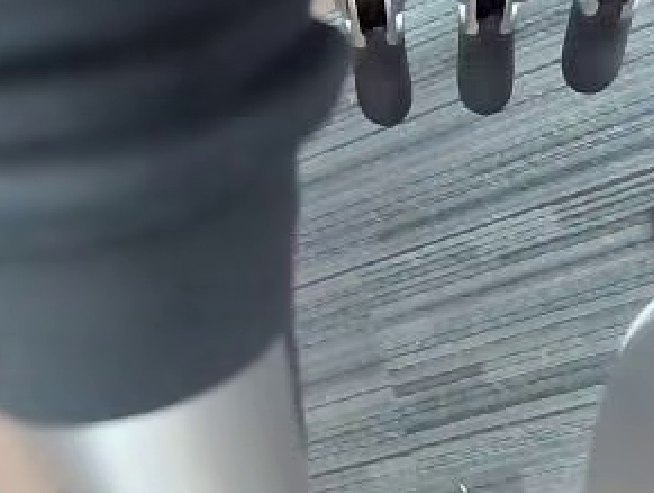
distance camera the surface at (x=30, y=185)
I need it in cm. From the lens, the surface at (x=30, y=185) is about 5.0 cm away.
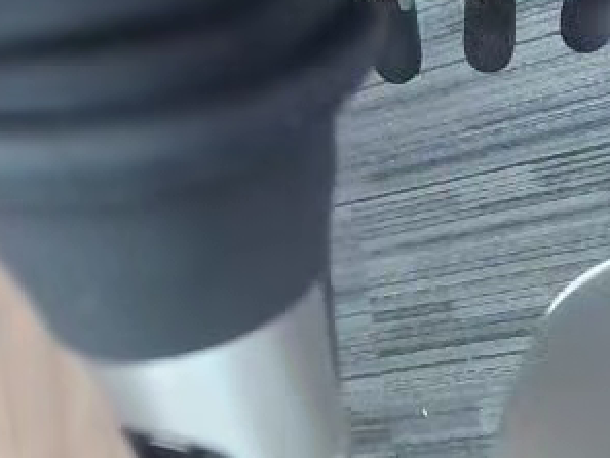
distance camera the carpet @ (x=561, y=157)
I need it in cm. From the lens, the carpet @ (x=561, y=157) is about 55.2 cm away.
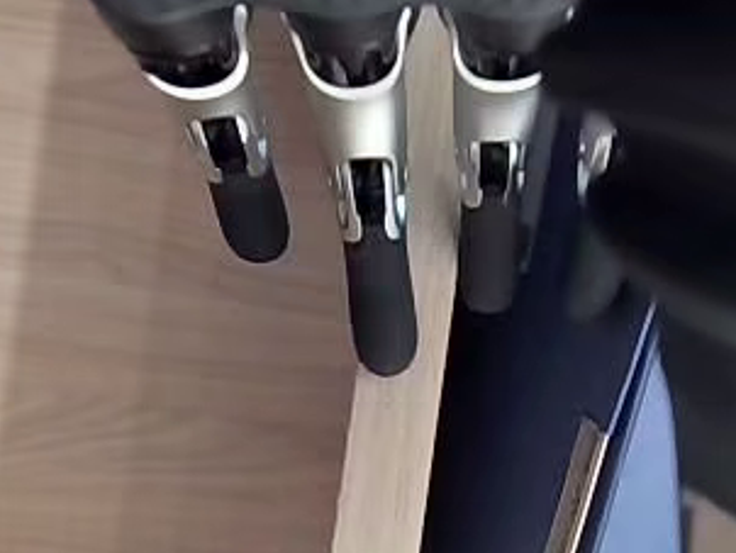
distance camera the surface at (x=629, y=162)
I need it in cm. From the lens, the surface at (x=629, y=162) is about 6.2 cm away.
